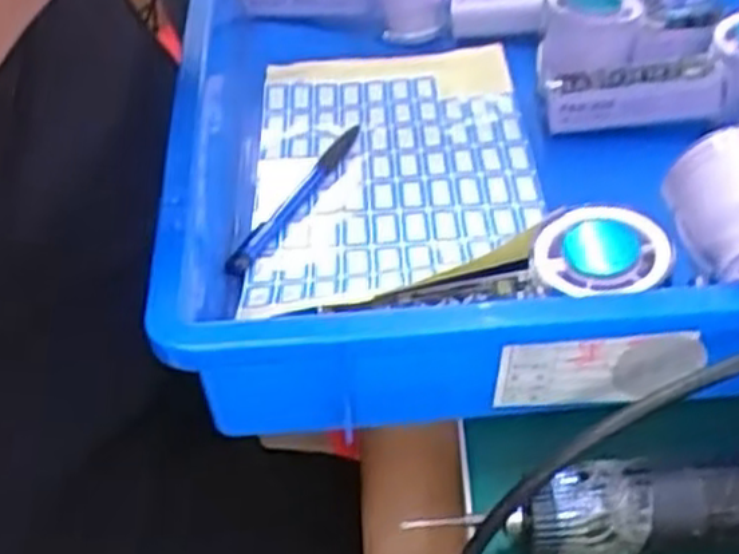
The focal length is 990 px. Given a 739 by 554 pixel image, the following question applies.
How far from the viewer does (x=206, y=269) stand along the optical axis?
0.479 metres

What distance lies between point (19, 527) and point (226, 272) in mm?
160

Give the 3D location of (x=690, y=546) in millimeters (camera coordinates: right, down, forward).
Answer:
(117, 98, 354)

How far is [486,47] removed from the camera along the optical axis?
2.113ft

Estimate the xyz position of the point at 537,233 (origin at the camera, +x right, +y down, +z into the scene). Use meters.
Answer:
(0.070, -0.018, 0.409)

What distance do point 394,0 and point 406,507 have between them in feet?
1.034

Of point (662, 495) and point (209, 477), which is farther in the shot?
point (209, 477)

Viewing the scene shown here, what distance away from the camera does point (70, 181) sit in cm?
47.5

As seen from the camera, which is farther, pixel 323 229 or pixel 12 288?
pixel 323 229

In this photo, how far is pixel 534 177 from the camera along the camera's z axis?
540 millimetres

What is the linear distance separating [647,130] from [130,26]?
0.307 m

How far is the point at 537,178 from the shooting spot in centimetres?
54.0

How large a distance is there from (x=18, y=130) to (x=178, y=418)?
16.6cm

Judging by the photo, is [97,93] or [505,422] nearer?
[505,422]

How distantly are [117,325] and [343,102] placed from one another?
218 millimetres

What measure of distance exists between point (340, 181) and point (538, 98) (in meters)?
0.143

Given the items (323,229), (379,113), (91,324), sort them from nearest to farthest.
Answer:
1. (91,324)
2. (323,229)
3. (379,113)

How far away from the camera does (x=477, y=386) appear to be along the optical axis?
39.3 cm

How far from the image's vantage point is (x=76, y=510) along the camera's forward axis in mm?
500

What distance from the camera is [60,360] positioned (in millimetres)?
456

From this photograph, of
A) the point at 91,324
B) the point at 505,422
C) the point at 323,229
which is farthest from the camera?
the point at 323,229

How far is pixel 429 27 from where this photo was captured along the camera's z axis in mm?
652

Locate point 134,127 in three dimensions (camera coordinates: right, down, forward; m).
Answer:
(-0.122, -0.078, 0.517)
